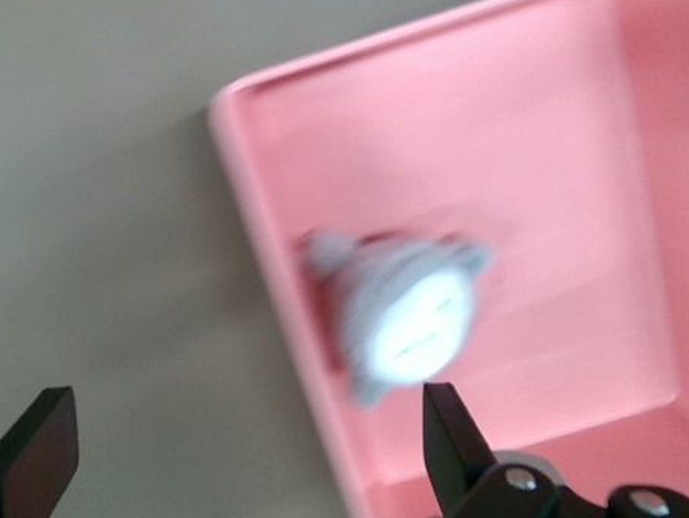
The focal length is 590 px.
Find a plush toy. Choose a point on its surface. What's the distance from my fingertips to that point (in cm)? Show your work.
Where the fingertips would meet: at (250, 394), depth ≈ 16.4 cm
Plush toy: at (401, 292), depth ≈ 31.7 cm
Ahead = object depth - fingertip depth = 31.7 - 16.4 = 15.3 cm
Right of the fingertips ≈ 7.1 cm
Down from the fingertips ≈ 0.1 cm
Straight-line distance = sqrt(ahead^2 + right^2 + down^2) = sqrt(15.3^2 + 7.1^2 + 0.1^2) = 16.9 cm
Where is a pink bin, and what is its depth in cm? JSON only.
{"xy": [569, 120], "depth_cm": 36.0}
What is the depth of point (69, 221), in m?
0.37
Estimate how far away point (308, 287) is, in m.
0.37
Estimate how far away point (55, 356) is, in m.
0.39
